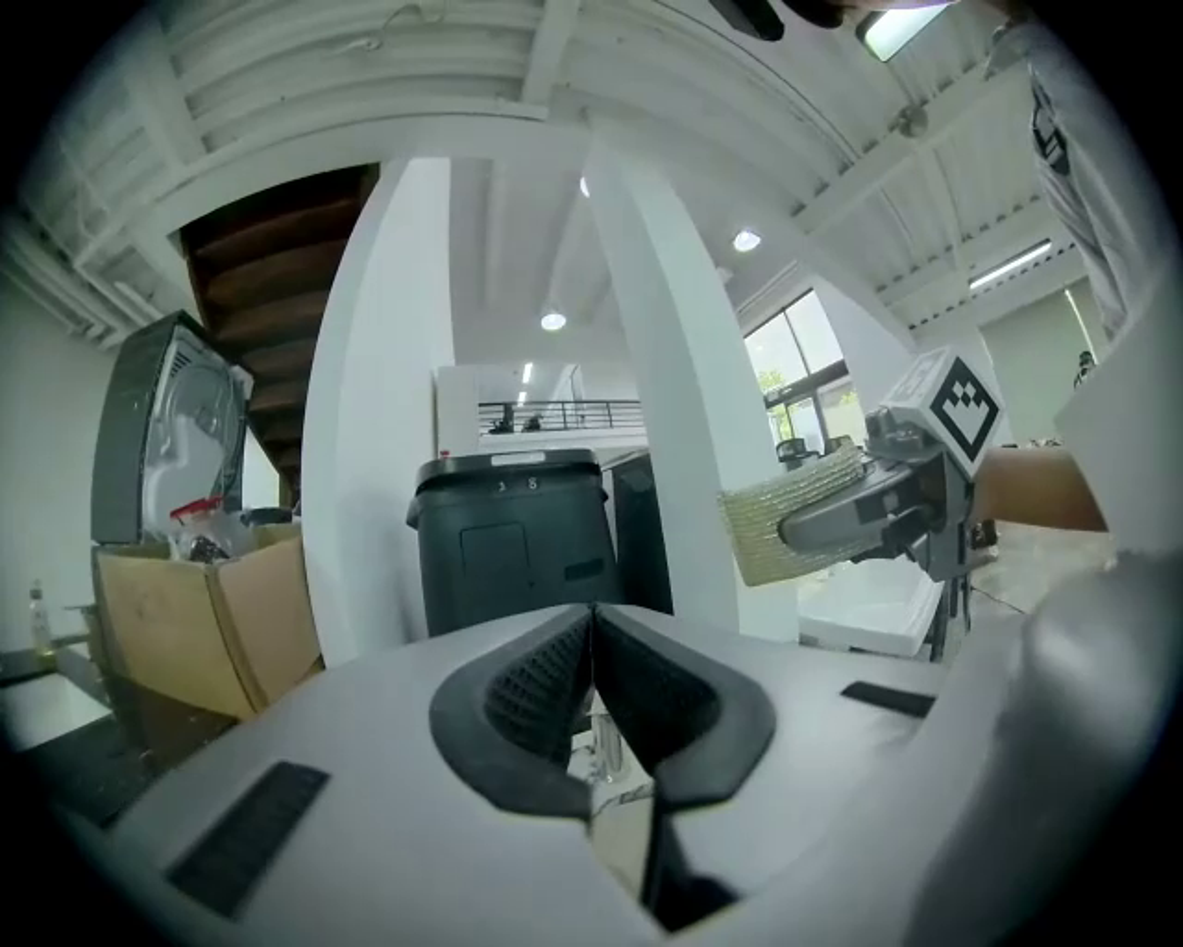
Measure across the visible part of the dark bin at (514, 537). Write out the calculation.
Real span: about 52.4 cm
Opposite edges: (420, 551), (605, 516)
Apparent span = sqrt((605 - 420)^2 + (551 - 516)^2) = 188 px
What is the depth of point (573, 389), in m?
5.90
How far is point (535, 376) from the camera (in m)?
5.59
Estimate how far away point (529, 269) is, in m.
4.09
